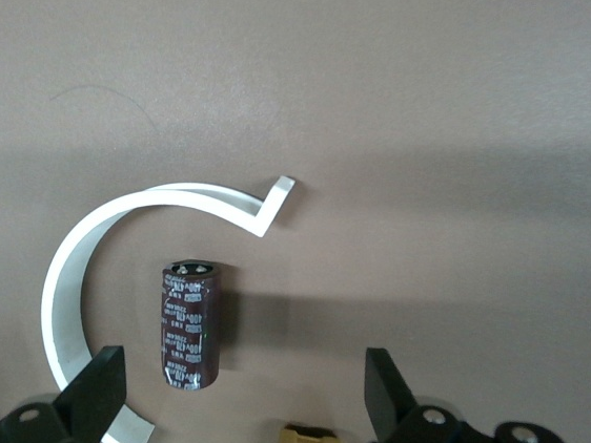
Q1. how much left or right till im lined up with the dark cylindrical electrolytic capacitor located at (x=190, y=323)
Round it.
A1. 3 centimeters left

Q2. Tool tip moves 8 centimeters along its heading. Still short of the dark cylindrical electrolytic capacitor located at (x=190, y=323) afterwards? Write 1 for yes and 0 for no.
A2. 0

